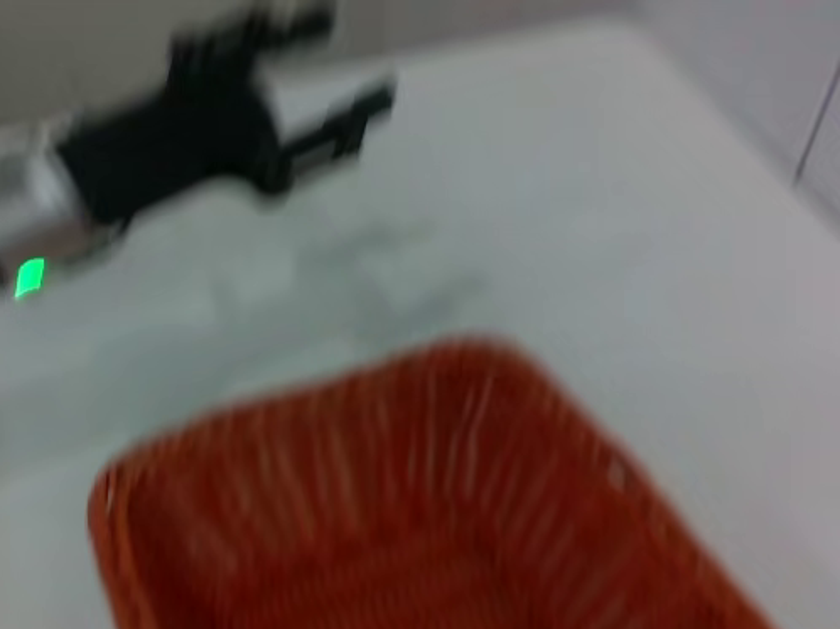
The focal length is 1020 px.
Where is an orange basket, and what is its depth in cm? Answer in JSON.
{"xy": [398, 589], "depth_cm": 45.8}
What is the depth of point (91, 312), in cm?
59.0
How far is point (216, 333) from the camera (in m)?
0.575
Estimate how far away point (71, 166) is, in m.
0.418
